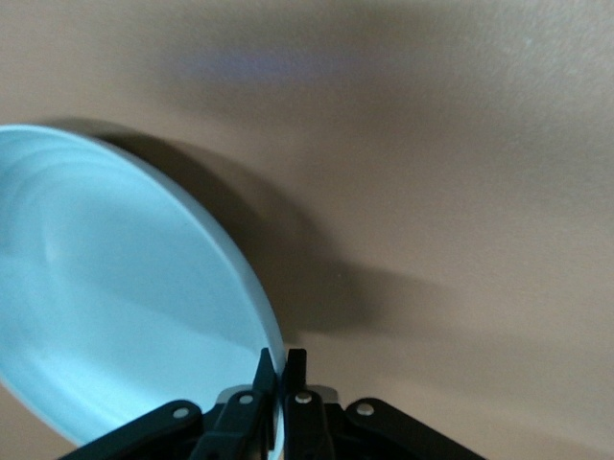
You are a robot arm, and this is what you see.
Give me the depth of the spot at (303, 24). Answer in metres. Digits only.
0.114
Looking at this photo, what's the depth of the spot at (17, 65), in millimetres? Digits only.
145
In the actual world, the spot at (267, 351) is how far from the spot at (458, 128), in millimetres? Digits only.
110
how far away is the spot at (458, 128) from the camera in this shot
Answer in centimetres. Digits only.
11.7
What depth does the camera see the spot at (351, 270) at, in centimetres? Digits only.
15.2
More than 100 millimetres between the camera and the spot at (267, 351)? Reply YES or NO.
YES
